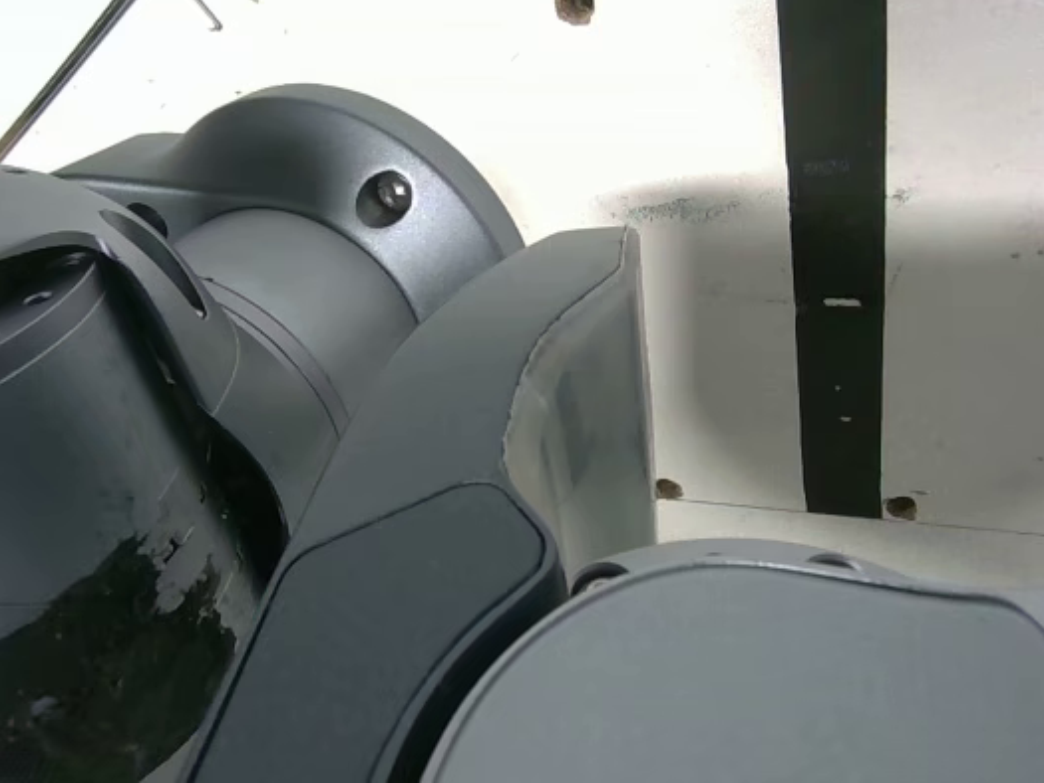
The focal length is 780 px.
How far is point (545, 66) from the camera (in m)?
0.17
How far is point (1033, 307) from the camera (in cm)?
16.6
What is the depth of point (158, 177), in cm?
18.0
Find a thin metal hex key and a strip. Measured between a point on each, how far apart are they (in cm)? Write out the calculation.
Thin metal hex key: at (96, 28), depth ≈ 19.1 cm
Strip: at (832, 207), depth ≈ 16.6 cm
Difference across the image ≈ 18.2 cm
Depth difference = 19.1 - 16.6 = 2.5 cm
Straight-line distance = √(difference across the image² + depth difference²) = √(18.2² + 2.5²) = 18.4 cm
